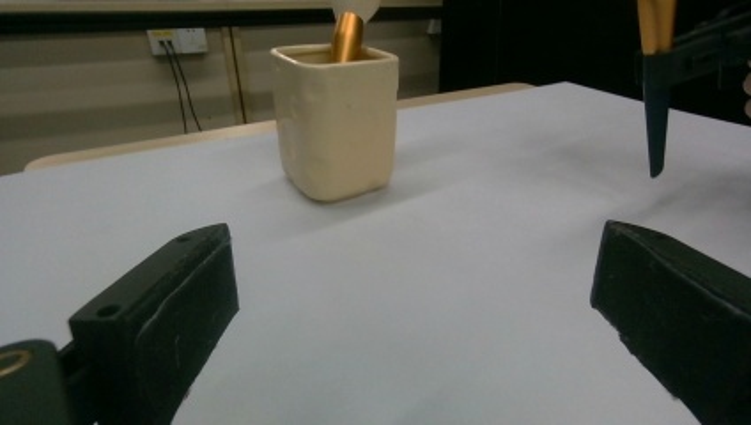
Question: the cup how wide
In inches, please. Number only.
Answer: 3.8

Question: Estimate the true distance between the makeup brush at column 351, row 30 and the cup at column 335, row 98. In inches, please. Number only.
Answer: 3.0

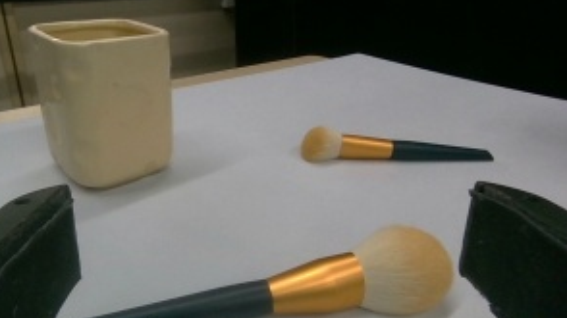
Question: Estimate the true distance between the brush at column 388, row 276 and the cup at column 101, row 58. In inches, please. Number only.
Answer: 8.2

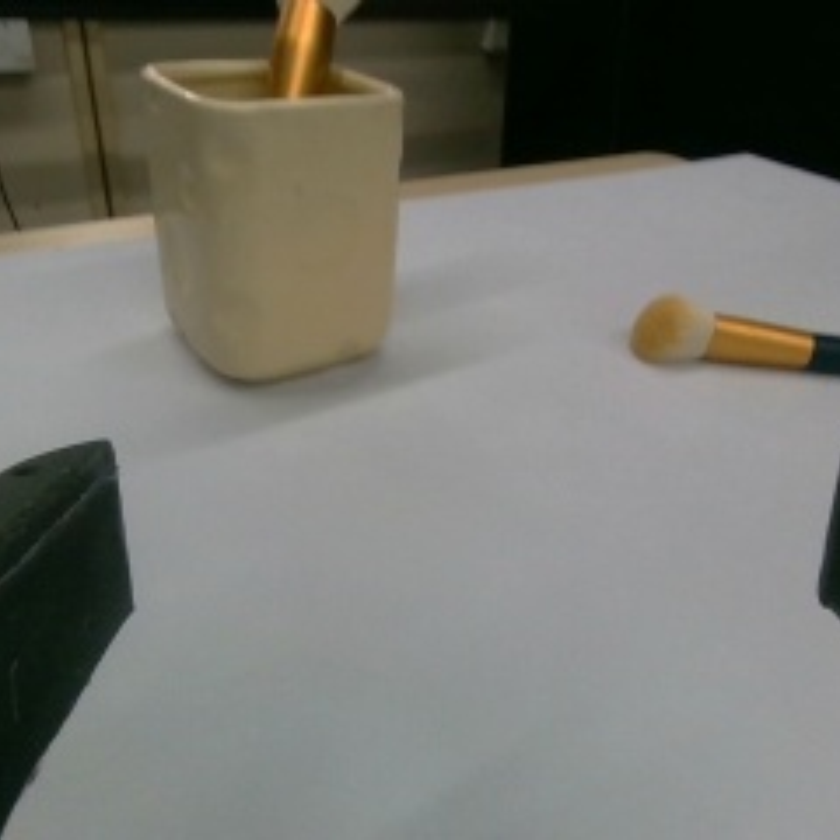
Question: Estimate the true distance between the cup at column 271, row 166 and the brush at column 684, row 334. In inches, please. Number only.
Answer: 7.6

